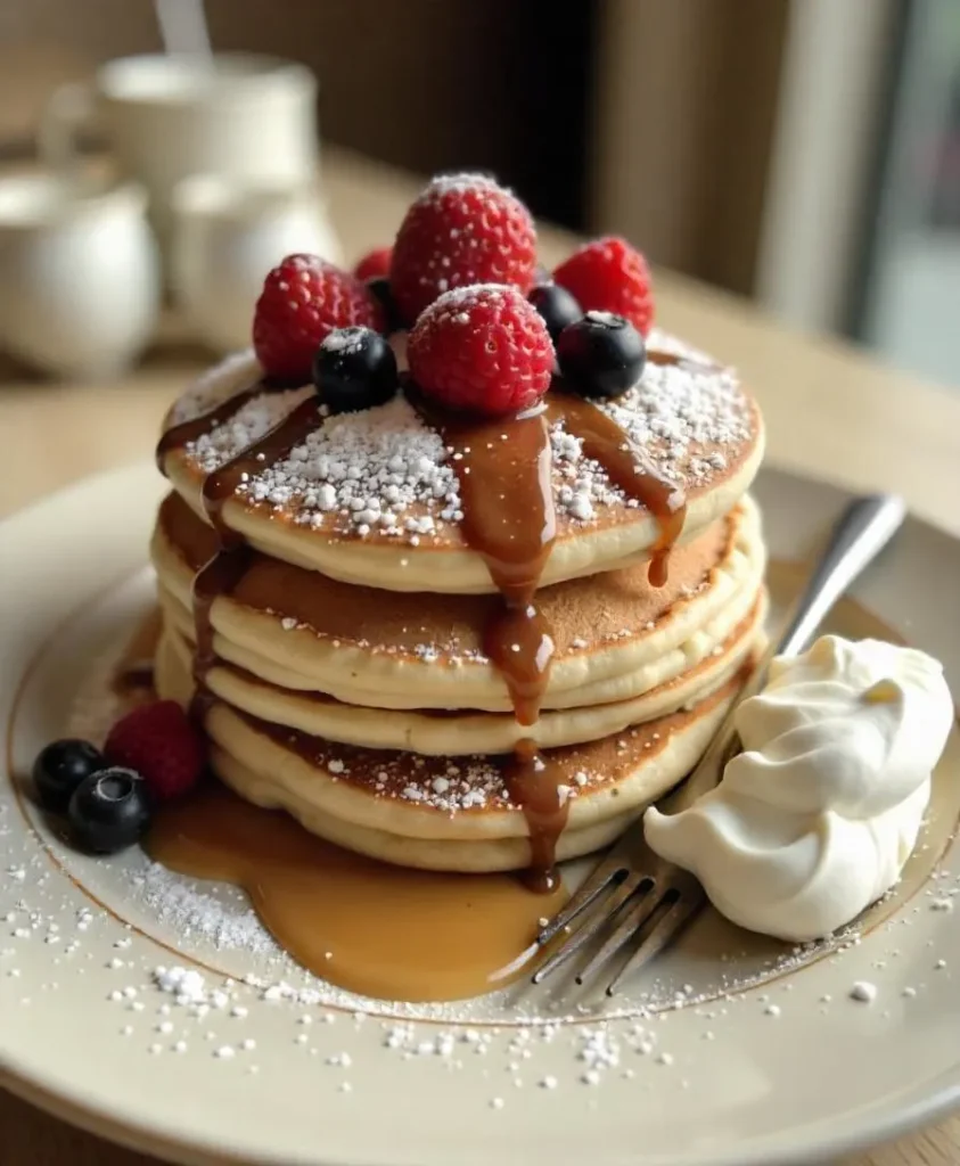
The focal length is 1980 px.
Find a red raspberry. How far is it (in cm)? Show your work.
Location: (461, 241)
Edge pixels: (390, 279), (526, 208)
Size in pixels = √((526 − 390)² + (279 − 208)²) = 153 px
Actual size ≈ 3.0 cm
Distance = focal length × actual size / size in pixels = 1980 × 3.0 / 153 = 38.8 cm
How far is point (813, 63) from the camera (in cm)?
82.1
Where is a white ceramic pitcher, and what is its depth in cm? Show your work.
Location: (191, 120)
Edge pixels: (42, 125), (316, 117)
Size in pixels = √((316 − 42)² + (125 − 117)²) = 274 px
Actual size ≈ 9.0 cm
Distance = focal length × actual size / size in pixels = 1980 × 9.0 / 274 = 65.0 cm
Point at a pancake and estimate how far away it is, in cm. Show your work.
Location: (450, 625)
Edge pixels: (171, 621), (749, 612)
Size in pixels = √((749 − 171)² + (621 − 612)²) = 578 px
Actual size ≈ 10.7 cm
Distance = focal length × actual size / size in pixels = 1980 × 10.7 / 578 = 36.7 cm
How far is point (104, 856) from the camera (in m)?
0.365
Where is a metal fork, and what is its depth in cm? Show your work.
Location: (631, 862)
Edge pixels: (579, 980), (886, 494)
Size in pixels = √((886 − 579)² + (980 − 494)²) = 575 px
Actual size ≈ 10.6 cm
Distance = focal length × actual size / size in pixels = 1980 × 10.6 / 575 = 36.5 cm
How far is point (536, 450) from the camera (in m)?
0.364
